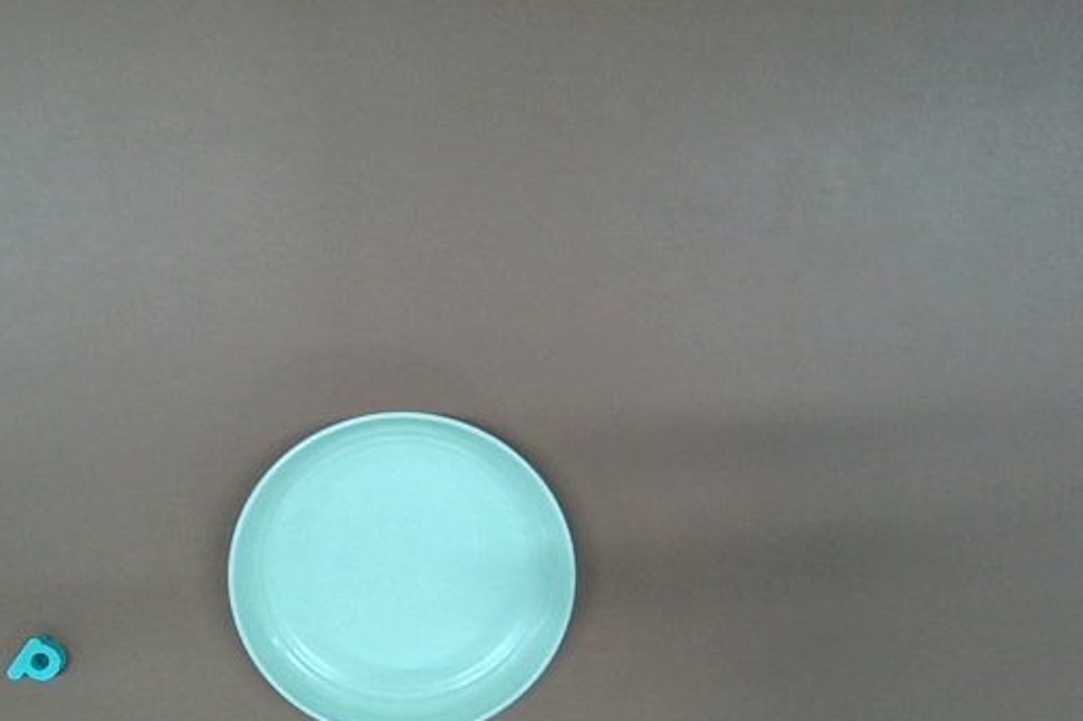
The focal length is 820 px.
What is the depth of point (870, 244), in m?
0.47
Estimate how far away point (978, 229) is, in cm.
46.8
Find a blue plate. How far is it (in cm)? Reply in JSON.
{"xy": [405, 571], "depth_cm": 49.5}
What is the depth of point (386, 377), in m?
0.47
